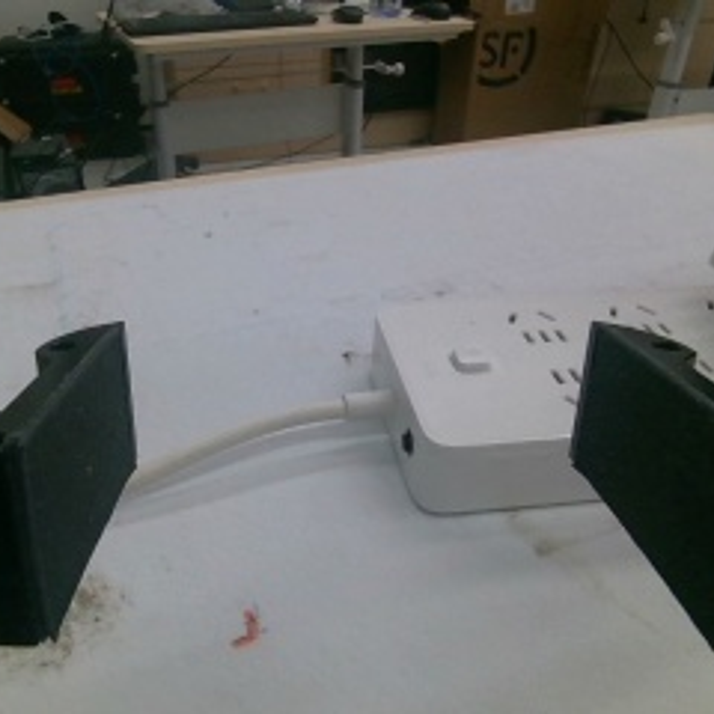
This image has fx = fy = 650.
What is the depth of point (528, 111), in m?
2.583
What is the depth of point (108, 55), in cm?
250.8
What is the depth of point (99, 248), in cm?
38.6
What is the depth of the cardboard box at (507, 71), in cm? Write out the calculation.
True size ≈ 58.4 cm
Endpoints: (441, 71), (587, 71)
Apparent size = 587 - 441 = 146 px
Distance = focal length * true size / apparent size = 650 * 58.4 / 146 = 260.0 cm
